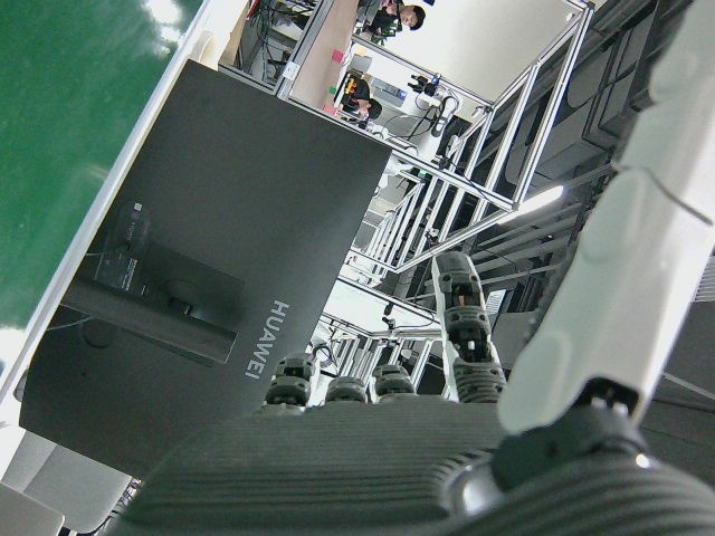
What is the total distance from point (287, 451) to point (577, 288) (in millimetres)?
55

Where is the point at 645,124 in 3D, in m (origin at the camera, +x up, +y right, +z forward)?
(0.023, 0.044, 0.080)

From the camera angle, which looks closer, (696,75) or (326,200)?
(696,75)

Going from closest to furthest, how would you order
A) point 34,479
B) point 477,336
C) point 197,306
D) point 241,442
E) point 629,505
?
point 629,505 < point 241,442 < point 477,336 < point 197,306 < point 34,479

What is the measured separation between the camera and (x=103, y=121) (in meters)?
0.199

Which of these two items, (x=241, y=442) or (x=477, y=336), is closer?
(x=241, y=442)

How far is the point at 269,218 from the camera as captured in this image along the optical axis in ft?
1.967

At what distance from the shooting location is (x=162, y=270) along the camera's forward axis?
617 mm

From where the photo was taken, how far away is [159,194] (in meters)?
0.596

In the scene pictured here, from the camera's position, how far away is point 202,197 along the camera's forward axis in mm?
595

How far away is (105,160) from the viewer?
0.216 meters

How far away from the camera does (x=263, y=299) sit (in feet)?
2.042

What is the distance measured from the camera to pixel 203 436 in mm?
96

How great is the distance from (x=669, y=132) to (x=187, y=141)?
575mm

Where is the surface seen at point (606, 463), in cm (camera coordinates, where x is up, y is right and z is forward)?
(-2.5, 3.2, 6.8)

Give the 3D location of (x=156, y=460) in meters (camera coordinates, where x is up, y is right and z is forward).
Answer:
(-0.248, -0.265, 0.679)

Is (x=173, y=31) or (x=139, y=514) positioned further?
(x=173, y=31)

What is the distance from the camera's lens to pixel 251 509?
3.12 inches

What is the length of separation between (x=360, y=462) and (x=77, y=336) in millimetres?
659

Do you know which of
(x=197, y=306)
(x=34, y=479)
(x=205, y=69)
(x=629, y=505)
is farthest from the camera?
(x=34, y=479)

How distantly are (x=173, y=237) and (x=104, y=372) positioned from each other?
7.98 inches

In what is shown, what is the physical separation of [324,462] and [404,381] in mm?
143

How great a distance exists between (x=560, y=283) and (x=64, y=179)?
0.588ft
